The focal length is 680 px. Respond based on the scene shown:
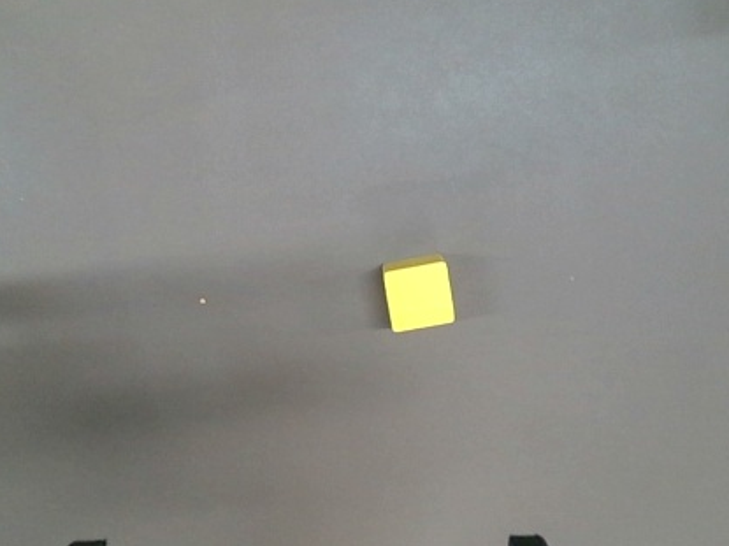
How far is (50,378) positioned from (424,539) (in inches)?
14.49

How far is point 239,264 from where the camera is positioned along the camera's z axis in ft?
1.890

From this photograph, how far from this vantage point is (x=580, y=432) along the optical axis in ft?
1.950

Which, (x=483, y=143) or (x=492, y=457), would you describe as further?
(x=492, y=457)

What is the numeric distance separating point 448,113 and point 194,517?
1.389ft

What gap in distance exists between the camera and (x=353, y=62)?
1.797ft

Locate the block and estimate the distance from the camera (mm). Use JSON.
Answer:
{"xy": [417, 295], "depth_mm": 532}

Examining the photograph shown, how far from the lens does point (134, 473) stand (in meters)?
0.608

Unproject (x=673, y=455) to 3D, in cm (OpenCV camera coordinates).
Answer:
(27.4, 16.2, 59.6)

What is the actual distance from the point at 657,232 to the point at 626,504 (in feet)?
0.805

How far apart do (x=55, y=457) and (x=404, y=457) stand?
319 millimetres

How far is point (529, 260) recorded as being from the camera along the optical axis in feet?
1.874

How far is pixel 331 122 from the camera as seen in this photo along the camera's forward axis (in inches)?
21.88

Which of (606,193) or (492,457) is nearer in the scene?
(606,193)

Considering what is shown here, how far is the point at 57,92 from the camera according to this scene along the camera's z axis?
1.821ft

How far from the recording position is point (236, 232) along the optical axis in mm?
572

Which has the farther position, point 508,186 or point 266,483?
point 266,483

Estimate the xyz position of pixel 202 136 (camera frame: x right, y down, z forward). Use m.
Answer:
(-0.132, -0.112, 0.559)
